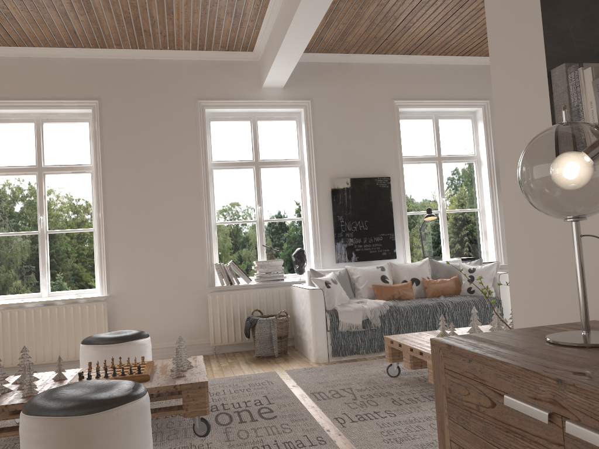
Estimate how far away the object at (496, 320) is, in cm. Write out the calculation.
Edges: (495, 307), (497, 330)
Real size ≈ 16.6 cm
Size in pixels = sqrt((497 - 495)^2 + (330 - 307)^2) = 23 px
Focal length ≈ 520 px
Distance = focal length * real size / size in pixels = 520 * 16.6 / 23 = 375.3 cm
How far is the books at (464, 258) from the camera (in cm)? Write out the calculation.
Edges: (449, 258), (478, 258)
Real size ≈ 32.5 cm
Size in pixels = 478 - 449 = 29 px
Distance = focal length * real size / size in pixels = 520 * 32.5 / 29 = 582.8 cm
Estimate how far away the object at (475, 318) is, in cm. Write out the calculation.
Edges: (473, 306), (480, 332)
Real size ≈ 19.3 cm
Size in pixels = sqrt((480 - 473)^2 + (332 - 306)^2) = 27 px
Distance = focal length * real size / size in pixels = 520 * 19.3 / 27 = 371.7 cm
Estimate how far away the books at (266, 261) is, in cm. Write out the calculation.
Edges: (253, 262), (283, 261)
Real size ≈ 31.5 cm
Size in pixels = sqrt((283 - 253)^2 + (262 - 261)^2) = 30 px
Distance = focal length * real size / size in pixels = 520 * 31.5 / 30 = 546.0 cm
